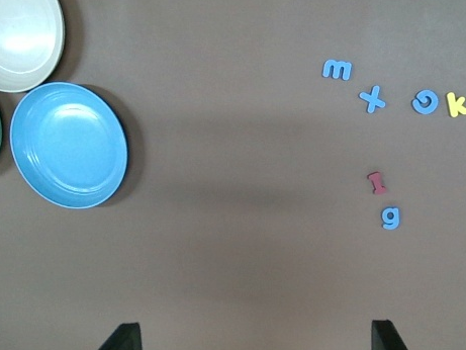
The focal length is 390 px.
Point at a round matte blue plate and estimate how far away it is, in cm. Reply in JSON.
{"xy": [69, 140], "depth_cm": 62.1}
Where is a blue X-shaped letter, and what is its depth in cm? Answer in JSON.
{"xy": [372, 97], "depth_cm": 53.8}
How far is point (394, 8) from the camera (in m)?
0.510
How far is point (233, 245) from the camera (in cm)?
62.8
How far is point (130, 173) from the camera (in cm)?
62.5
